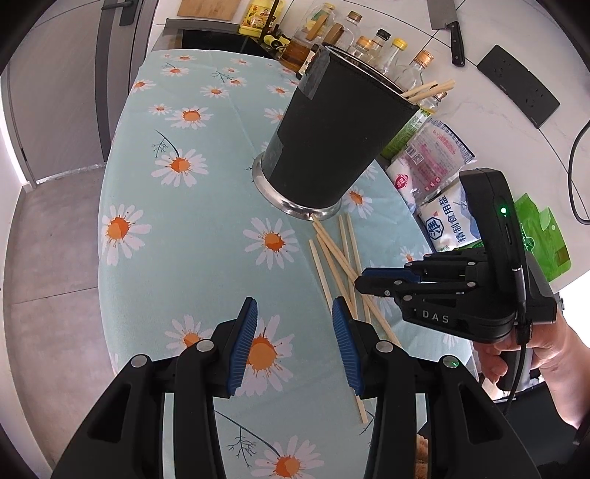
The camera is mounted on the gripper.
**What's the distance to point (375, 216) from the camera position (cm)?**
31.3

**Taking depth into account, what's the distance between point (402, 212) and point (204, 88) (cm)?**
41.0

**What is the distance between the camera and point (253, 285) (cm)?**
18.9

**distance camera point (402, 212)
Use cm.**
35.4

**Please compute the straight-line distance between point (375, 216) and point (253, 285). Use cm.**
20.8

